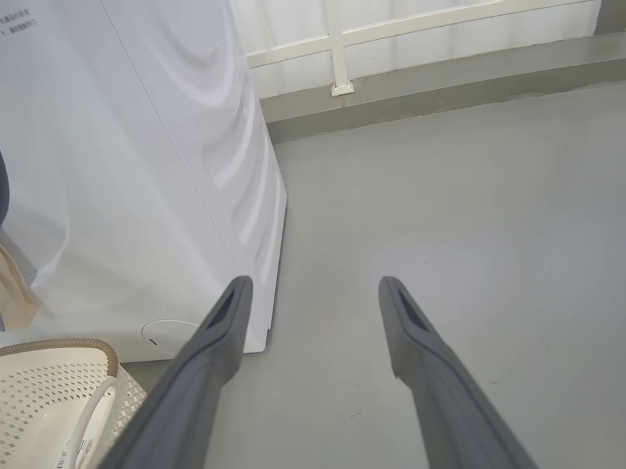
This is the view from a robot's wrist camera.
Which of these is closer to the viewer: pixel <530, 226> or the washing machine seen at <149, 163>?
the washing machine seen at <149, 163>

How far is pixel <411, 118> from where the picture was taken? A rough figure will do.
roughly 88cm

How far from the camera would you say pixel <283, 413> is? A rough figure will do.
roughly 40cm

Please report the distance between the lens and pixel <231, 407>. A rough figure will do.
roughly 42cm

